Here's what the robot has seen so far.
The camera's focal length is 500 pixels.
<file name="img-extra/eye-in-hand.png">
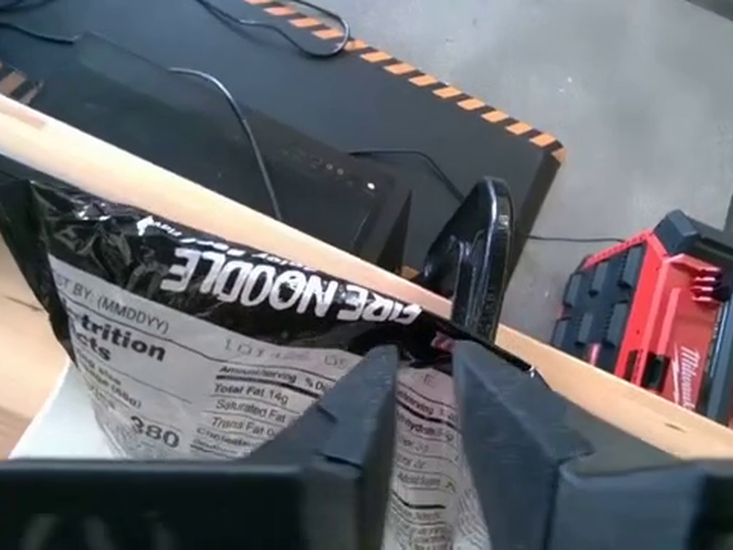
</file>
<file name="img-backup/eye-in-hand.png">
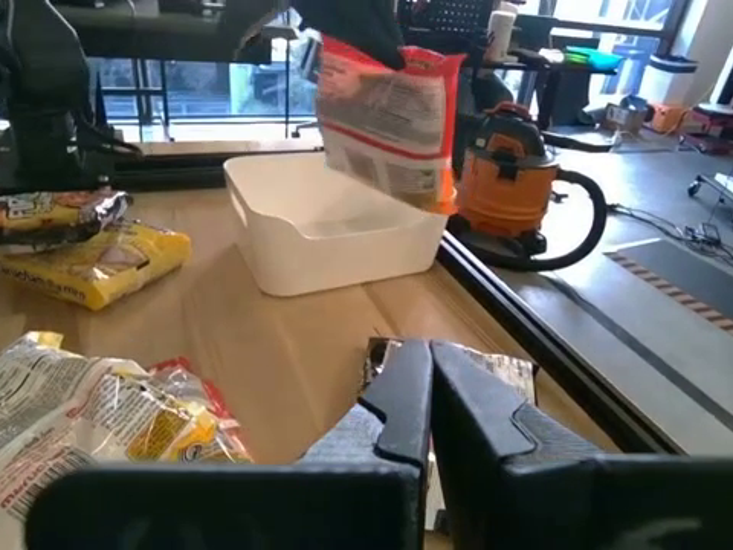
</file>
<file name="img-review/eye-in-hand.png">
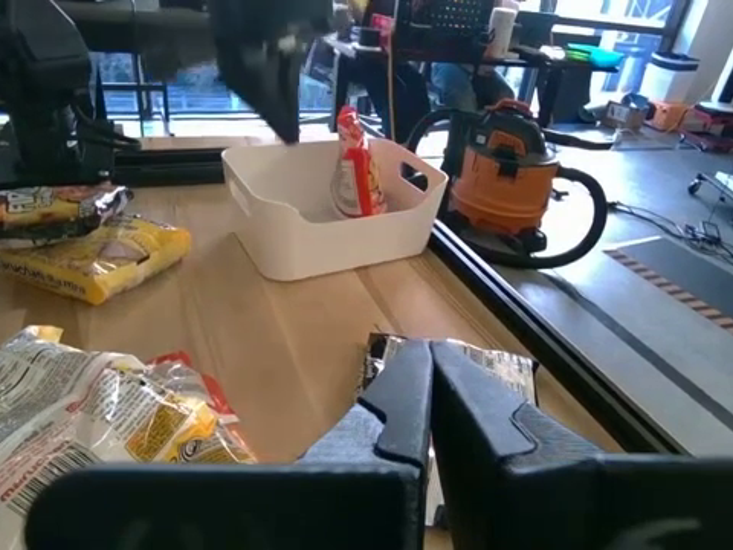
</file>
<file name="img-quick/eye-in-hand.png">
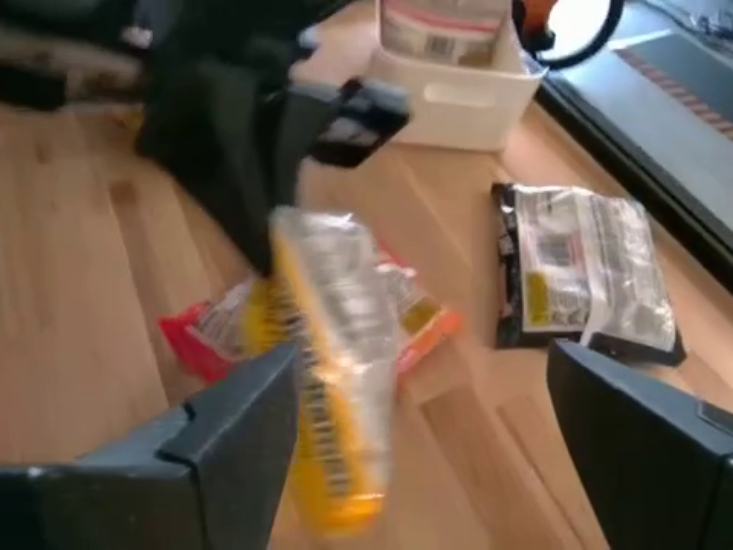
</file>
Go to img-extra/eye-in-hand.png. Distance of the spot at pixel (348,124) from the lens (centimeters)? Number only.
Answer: 118
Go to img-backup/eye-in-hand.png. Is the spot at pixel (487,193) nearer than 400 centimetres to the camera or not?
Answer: Yes.
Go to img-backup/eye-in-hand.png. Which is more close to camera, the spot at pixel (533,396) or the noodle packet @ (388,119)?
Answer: spot at pixel (533,396)
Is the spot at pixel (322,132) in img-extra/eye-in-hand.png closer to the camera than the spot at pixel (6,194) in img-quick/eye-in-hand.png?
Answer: No.
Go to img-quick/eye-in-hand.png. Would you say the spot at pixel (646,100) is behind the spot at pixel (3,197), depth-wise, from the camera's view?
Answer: Yes.
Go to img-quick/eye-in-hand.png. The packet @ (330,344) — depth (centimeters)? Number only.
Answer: 17
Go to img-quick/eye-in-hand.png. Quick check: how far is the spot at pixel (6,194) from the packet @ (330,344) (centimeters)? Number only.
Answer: 32
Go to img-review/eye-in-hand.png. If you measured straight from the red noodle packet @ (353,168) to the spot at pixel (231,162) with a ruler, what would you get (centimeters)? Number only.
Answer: 12
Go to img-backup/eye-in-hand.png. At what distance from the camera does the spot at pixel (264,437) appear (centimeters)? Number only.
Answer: 31
